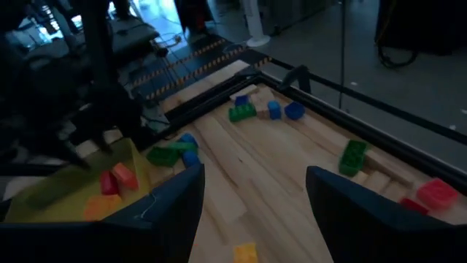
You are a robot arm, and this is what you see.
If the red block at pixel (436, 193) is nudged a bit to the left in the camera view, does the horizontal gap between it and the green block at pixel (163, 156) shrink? Yes
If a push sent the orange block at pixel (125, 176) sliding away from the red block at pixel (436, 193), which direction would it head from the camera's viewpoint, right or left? Left
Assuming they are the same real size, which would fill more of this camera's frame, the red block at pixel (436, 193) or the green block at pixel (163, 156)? The red block
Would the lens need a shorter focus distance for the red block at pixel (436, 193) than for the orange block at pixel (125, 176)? Yes
